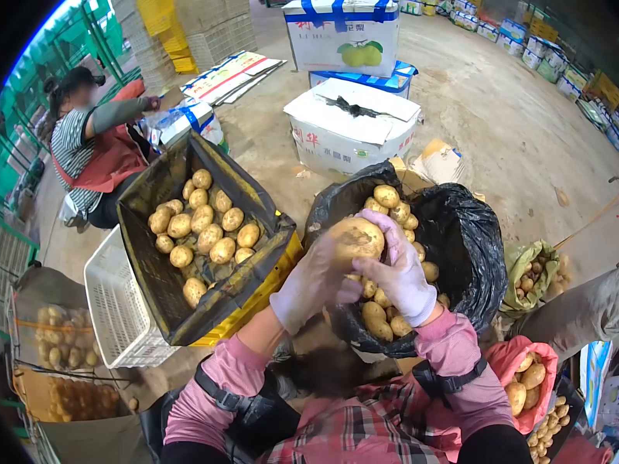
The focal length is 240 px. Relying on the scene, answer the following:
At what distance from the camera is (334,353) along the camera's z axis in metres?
0.783

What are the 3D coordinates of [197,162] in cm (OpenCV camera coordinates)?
(-43.7, -27.3, 82.4)

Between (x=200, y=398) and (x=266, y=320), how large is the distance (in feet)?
0.518

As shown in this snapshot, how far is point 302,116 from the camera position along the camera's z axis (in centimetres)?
81.6

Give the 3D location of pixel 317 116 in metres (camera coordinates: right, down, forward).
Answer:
(0.022, -0.429, 0.807)

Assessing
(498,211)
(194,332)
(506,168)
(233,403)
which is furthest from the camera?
(506,168)

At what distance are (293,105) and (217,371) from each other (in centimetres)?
91.7

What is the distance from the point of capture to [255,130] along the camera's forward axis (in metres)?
1.315

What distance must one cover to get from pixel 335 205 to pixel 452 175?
356 mm

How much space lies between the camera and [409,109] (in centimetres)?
76.9

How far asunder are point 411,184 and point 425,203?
0.247ft

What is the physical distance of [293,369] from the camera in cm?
76.0

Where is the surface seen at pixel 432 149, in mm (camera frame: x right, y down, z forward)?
(360, -254, 609)

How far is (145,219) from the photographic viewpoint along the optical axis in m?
0.771

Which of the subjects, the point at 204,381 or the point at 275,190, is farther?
the point at 275,190

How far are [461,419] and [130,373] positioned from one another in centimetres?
137.4

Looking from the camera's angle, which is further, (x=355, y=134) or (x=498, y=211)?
(x=498, y=211)

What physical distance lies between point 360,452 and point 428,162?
2.258 ft

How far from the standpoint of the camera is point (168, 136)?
2.851 feet

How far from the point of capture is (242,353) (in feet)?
0.919

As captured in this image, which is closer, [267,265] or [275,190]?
[267,265]

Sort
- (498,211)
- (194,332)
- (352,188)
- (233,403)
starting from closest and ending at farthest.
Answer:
(233,403), (194,332), (352,188), (498,211)

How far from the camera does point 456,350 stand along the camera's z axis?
0.810ft
